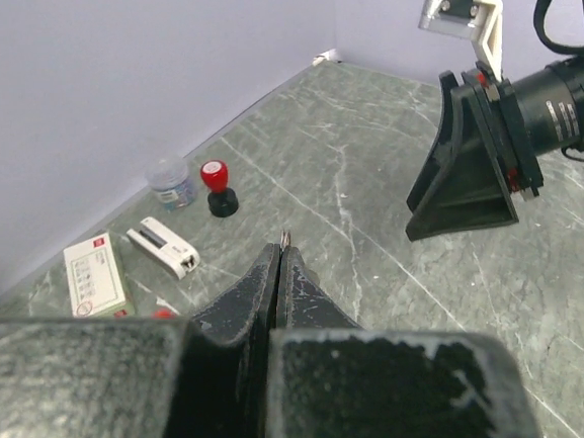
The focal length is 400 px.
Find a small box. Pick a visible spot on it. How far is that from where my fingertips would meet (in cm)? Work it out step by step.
Where the fingertips would meet: at (302, 259), depth: about 14.9 cm
Small box: at (94, 276), depth: about 44.8 cm
Ahead = object depth - fingertip depth = 44.8 - 14.9 = 29.9 cm
Right of the fingertips: about -23.4 cm
Down from the fingertips: about 5.8 cm
Straight-line distance = sqrt(ahead^2 + right^2 + down^2) = sqrt(29.9^2 + (-23.4)^2 + 5.8^2) = 38.4 cm
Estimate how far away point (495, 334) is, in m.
0.404
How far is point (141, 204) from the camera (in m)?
0.579
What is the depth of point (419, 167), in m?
0.590
